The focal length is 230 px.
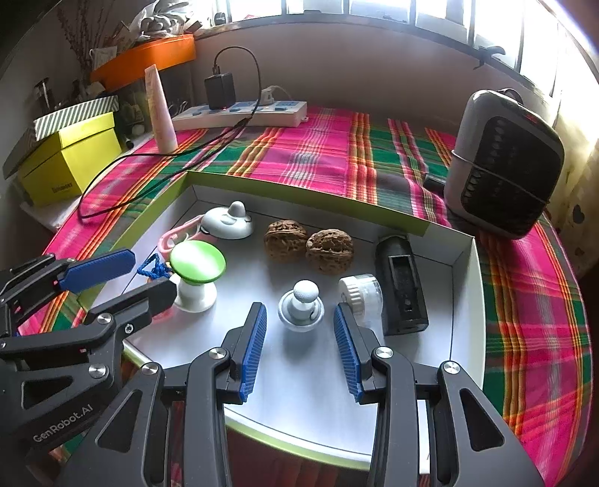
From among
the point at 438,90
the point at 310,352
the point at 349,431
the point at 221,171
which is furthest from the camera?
the point at 438,90

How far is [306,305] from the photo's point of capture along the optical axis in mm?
117

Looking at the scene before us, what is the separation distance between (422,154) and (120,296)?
1.186 feet

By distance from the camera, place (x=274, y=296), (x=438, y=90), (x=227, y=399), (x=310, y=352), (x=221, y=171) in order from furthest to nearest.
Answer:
(x=438, y=90) > (x=221, y=171) > (x=274, y=296) > (x=310, y=352) > (x=227, y=399)

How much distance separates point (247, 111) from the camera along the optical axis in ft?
1.045

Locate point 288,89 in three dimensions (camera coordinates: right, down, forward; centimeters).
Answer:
(-2.0, -36.7, 42.9)

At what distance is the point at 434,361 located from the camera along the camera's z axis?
0.111 m

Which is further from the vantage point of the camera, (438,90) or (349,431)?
(438,90)

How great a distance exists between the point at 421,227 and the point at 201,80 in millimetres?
607

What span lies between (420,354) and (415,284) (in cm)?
4.4

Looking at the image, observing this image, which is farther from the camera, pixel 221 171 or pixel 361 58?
pixel 361 58

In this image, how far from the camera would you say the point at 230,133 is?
1.032ft

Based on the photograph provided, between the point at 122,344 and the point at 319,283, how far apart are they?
4.74 inches

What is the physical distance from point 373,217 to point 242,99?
0.505 metres

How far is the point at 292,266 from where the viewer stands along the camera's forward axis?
157mm

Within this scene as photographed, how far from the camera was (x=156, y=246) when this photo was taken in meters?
0.170

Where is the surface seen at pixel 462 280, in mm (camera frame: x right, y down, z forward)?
(114, 20, 129)

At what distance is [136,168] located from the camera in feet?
0.899

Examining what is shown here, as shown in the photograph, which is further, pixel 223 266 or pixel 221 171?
pixel 221 171

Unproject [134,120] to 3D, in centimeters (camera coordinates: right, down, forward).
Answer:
(-38.2, -30.7, 37.1)

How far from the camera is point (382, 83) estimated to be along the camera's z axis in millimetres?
364

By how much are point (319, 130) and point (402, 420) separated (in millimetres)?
347

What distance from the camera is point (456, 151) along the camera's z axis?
0.514 ft
